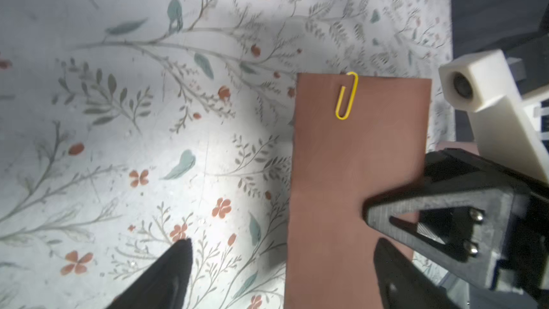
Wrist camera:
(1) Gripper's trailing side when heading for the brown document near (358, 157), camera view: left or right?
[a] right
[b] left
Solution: b
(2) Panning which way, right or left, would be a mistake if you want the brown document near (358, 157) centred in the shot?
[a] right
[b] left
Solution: b
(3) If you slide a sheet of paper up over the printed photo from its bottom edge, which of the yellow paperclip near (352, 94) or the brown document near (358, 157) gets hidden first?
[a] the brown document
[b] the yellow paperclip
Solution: a
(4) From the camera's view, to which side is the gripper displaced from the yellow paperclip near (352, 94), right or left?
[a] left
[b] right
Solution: a
